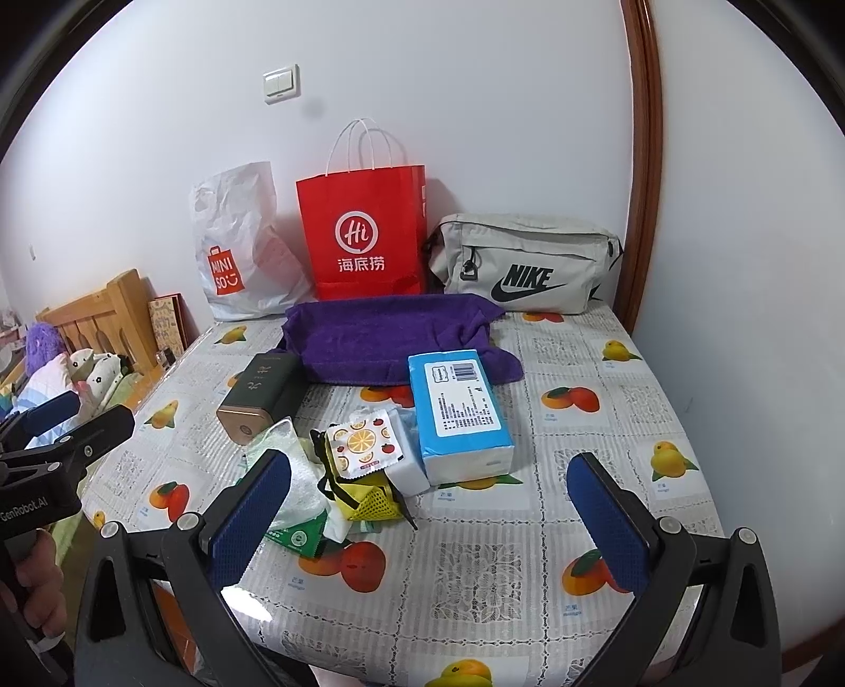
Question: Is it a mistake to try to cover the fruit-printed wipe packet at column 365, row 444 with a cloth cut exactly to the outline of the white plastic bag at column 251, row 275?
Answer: no

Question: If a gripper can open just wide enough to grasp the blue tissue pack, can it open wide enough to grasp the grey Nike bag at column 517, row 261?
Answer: no

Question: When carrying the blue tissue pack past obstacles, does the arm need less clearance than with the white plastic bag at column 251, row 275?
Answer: yes

